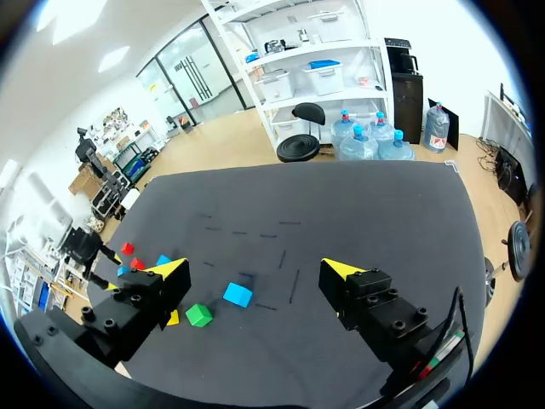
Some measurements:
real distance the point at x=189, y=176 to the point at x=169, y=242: 12in
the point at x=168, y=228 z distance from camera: 19in
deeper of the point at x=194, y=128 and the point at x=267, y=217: the point at x=194, y=128
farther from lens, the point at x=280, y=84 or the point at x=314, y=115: the point at x=280, y=84
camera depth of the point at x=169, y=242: 17in
